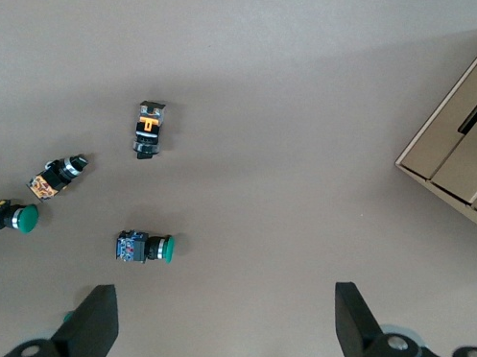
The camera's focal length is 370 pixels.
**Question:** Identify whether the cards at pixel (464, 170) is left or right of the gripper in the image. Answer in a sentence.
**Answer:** I don't see any cards in this image.

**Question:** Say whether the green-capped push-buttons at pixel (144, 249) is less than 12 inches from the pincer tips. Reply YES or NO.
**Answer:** NO.

